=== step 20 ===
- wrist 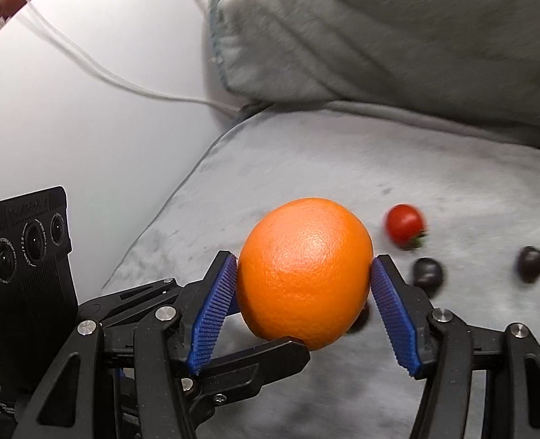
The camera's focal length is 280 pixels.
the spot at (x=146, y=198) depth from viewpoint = 16 in
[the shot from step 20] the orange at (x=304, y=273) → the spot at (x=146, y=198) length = 15 in
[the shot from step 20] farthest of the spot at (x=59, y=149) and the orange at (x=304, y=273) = the spot at (x=59, y=149)
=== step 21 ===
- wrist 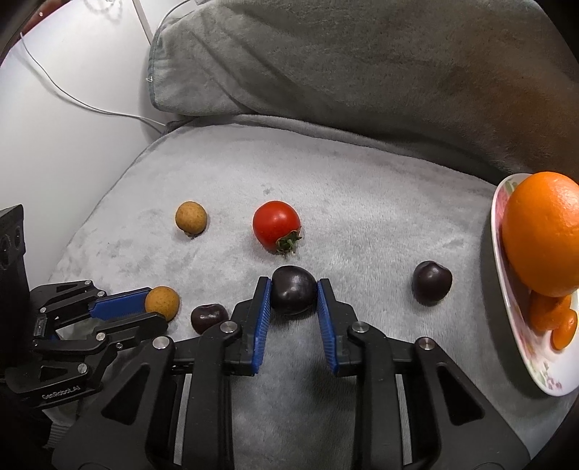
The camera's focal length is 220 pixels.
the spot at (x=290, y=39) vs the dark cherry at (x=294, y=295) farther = the spot at (x=290, y=39)
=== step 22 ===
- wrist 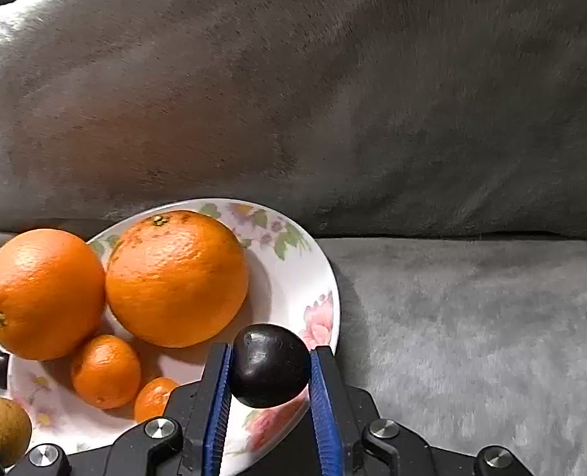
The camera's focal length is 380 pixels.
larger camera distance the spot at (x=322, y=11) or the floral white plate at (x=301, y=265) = the floral white plate at (x=301, y=265)
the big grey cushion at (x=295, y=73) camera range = 7 in
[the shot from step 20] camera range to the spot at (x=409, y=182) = 9 in
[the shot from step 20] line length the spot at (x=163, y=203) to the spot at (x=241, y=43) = 11 in
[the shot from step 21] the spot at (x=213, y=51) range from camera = 8 in
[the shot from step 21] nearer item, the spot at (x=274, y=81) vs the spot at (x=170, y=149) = the spot at (x=274, y=81)
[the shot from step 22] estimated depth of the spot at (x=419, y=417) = 6 in
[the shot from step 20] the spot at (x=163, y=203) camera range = 17 in
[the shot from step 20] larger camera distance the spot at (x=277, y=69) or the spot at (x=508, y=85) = the spot at (x=277, y=69)
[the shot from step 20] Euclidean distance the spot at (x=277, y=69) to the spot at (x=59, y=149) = 13 in
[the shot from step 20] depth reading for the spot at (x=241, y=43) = 14 in
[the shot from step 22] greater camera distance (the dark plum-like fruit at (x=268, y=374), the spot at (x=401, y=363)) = the spot at (x=401, y=363)
